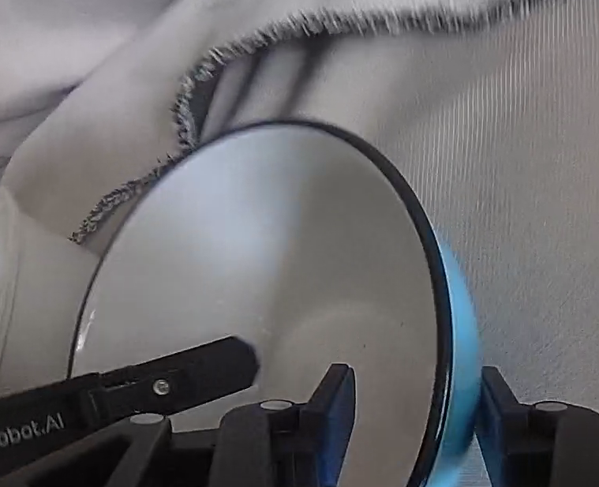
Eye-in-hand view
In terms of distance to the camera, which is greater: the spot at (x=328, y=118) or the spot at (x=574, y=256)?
the spot at (x=328, y=118)

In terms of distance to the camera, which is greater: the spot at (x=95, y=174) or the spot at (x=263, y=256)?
the spot at (x=95, y=174)

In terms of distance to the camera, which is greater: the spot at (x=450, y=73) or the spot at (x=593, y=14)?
the spot at (x=450, y=73)

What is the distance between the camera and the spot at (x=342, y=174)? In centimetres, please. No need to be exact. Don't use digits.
fourteen centimetres

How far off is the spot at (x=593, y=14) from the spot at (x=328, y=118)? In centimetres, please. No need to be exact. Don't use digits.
twelve centimetres

